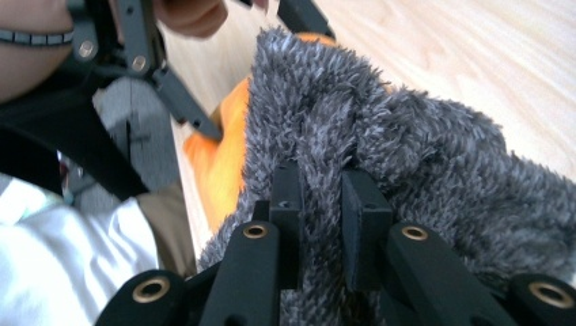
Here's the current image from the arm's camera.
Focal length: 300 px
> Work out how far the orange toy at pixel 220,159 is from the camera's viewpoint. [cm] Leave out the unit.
14.4
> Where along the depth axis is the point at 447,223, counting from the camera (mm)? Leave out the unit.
89
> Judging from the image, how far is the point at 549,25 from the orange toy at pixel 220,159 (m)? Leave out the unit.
0.286
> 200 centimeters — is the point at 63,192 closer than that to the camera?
yes
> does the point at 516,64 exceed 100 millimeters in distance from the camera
yes
